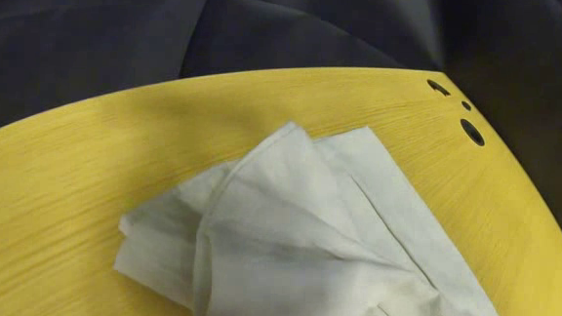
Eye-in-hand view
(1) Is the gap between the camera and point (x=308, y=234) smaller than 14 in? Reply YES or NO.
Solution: YES
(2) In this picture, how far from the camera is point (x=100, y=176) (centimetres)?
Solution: 14.9 cm
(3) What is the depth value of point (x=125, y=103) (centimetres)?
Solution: 18.5 cm
